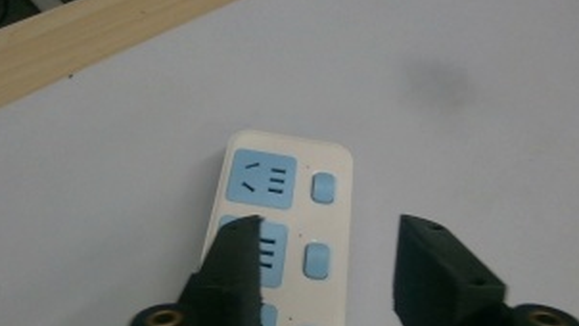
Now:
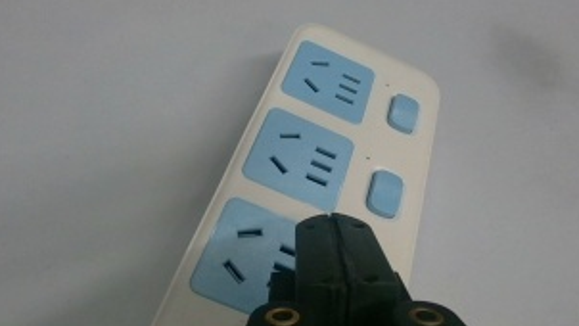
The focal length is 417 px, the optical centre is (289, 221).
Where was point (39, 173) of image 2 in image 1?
[70, 302]
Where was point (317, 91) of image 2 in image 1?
[253, 190]
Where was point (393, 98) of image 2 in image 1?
[314, 177]
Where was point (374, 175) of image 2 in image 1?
[306, 249]
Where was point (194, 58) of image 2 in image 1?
[160, 174]
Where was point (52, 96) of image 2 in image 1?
[64, 239]
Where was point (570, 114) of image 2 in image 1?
[482, 123]
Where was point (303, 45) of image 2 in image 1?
[237, 153]
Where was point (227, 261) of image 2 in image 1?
out of view
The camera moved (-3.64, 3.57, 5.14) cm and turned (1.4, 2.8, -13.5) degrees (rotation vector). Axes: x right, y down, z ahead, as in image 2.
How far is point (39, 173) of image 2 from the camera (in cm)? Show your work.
Same point in image 1: (70, 302)
Lens distortion: small
Without the rotation = (70, 302) rotated by (-1.4, -2.8, 13.5) degrees = (28, 257)
Shift in y = 257 - 173 = 84 px
Pixels from centre = 257 - 221 = 36 px
Depth = (focal length · move down - pixels from centre · move ahead) / shift = (417 · 3.57 - 36 · 5.14) / 84 = (1488.69 - 185.04) / 84 = 1303.65 / 84 = 15.5 cm
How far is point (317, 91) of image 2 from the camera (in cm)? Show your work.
Same point in image 1: (253, 190)
Lens distortion: small
Without the rotation = (253, 190) rotated by (-1.4, -2.8, 13.5) degrees = (240, 190)
Shift in y = 190 - 91 = 99 px
Pixels from centre = 190 - 221 = -31 px
Depth = (focal length · move down - pixels from centre · move ahead) / shift = (417 · 3.57 - (-31) · 5.14) / 99 = (1488.69 - (-159.34)) / 99 = 1648.03 / 99 = 16.6 cm
